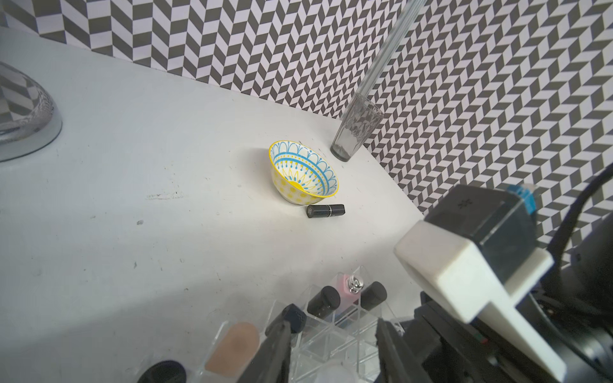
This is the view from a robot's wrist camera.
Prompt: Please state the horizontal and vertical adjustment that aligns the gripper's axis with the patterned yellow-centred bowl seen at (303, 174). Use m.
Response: Go 0.039 m left and 0.043 m down.

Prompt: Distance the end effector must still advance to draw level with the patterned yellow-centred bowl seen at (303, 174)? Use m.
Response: Roughly 0.315 m ahead of the tips.

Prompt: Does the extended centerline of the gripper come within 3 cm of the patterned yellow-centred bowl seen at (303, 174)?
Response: no

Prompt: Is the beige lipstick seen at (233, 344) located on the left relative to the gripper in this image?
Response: yes

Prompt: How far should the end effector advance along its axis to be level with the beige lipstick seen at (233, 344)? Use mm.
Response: That'd be 16 mm.

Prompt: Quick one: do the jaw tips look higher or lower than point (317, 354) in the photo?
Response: In the photo, the jaw tips appear higher than point (317, 354).

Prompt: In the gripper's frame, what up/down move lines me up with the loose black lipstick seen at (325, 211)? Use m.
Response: Move 0.085 m down.

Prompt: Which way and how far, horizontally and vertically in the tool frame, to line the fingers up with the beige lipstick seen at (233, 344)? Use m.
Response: It's 0.055 m left and 0.037 m down.

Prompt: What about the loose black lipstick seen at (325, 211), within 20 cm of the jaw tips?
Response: no

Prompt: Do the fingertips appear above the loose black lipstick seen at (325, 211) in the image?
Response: No.

